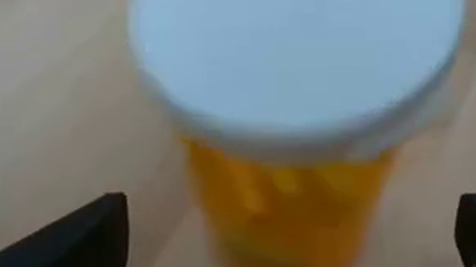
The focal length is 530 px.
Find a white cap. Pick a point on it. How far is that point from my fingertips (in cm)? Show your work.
Where the fingertips would meet: pixel (301, 220), depth ≈ 11.0 cm
White cap: pixel (299, 0), depth ≈ 7.0 cm
Forward = object depth − fingertip depth = 7.0 − 11.0 = -4.0 cm
Right of the fingertips ≈ -0.4 cm
Down from the fingertips ≈ -3.6 cm
Straight-line distance = √(forward² + right² + down²) = √((-4.0)² + (-0.4)² + (-3.6)²) = 5.4 cm
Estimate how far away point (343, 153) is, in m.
0.062
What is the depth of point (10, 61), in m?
0.165
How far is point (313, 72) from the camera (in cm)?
6.4
